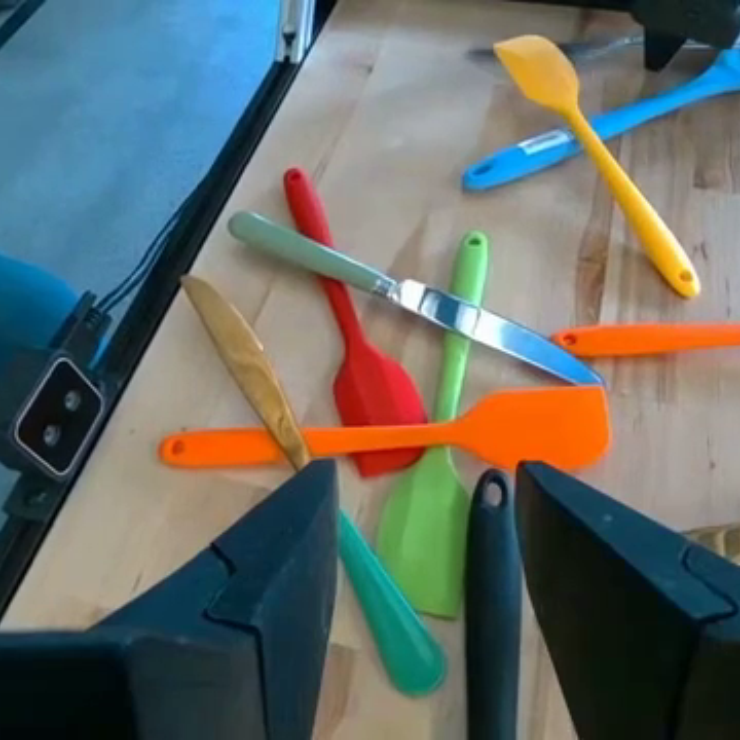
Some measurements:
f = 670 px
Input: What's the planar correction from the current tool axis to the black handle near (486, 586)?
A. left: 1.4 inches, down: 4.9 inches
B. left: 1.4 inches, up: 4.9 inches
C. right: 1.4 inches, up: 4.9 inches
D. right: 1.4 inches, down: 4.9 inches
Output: D
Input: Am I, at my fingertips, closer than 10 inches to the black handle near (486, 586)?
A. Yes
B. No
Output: A
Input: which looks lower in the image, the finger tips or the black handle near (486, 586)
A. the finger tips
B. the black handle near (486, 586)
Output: B
